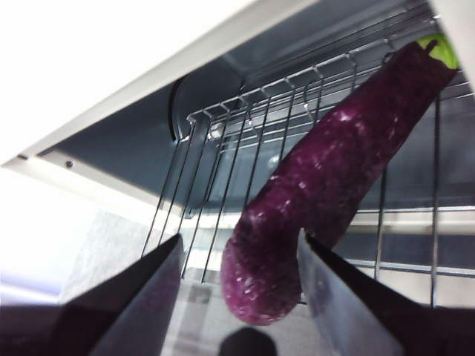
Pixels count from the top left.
**Question:** Estimate depth: the dark purple eggplant. In centimetres, please. Return JSON.
**Answer:** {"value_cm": 13.6}

**Question:** In the left-right direction, how far is the dark purple eggplant from the fingers (centimetres)? Return JSON. Positive means right.
**Answer:** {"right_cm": 3.1}

**Question:** How much up or down, in end-effector terms, separates the jaws' aim from the dark purple eggplant (centimetres)? Return JSON. Positive means down.
**Answer:** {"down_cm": -1.7}

